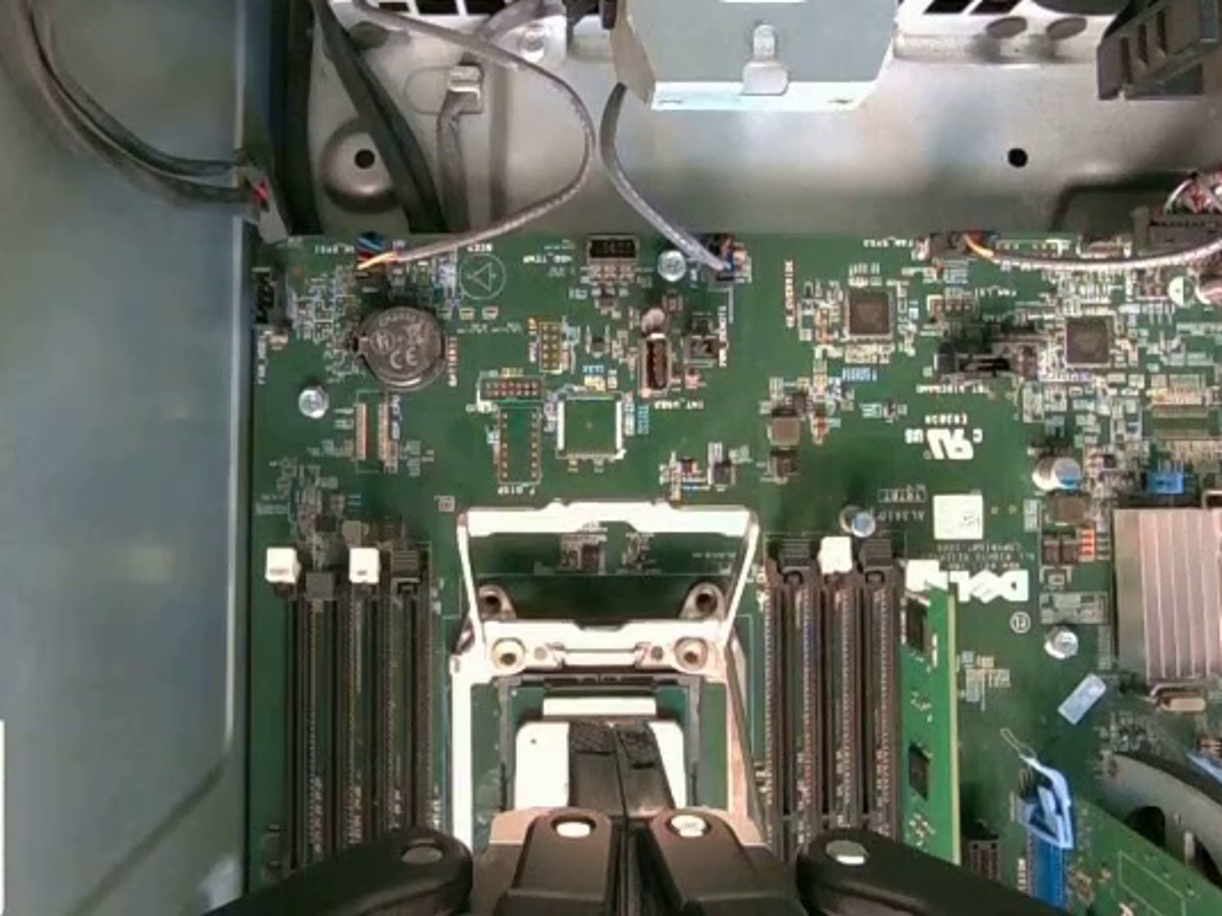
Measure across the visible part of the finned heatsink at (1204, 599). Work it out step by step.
Physical size: about 4.3 cm
Opposite edges: (1202, 507), (1206, 678)
Apparent size = sqrt((1206 - 1202)^2 + (678 - 507)^2) = 171 px
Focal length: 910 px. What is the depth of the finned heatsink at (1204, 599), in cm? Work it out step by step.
Distance = focal length * physical size / apparent size = 910 * 4.3 / 171 = 22.9 cm
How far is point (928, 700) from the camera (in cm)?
21.2
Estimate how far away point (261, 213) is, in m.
0.22
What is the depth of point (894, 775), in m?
0.23
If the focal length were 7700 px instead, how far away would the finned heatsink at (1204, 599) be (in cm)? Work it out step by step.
Distance = focal length * physical size / apparent size = 7700 * 4.3 / 171 = 193.6 cm
